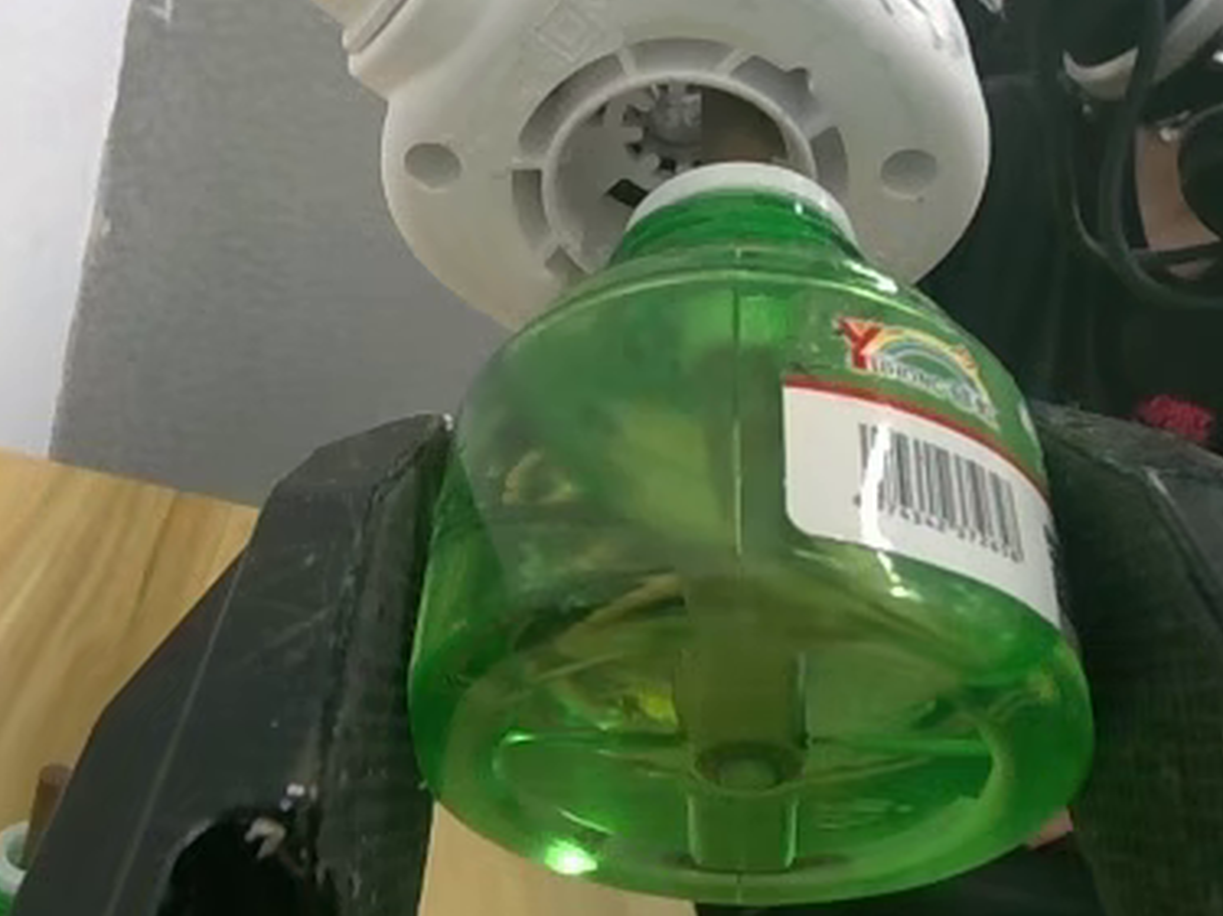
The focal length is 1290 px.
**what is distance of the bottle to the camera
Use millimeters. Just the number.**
64

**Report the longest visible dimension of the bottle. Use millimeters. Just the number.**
53

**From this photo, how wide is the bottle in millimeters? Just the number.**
37

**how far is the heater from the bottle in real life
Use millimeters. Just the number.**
69

